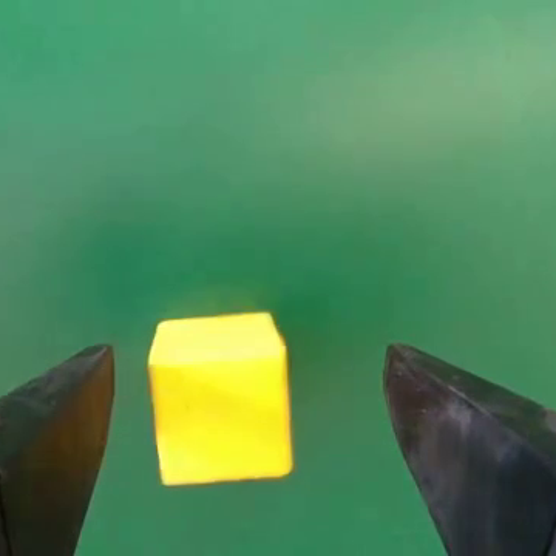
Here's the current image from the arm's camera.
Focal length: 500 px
fingertip-to-flat-faced yellow block distance (centimeters) = 0.8
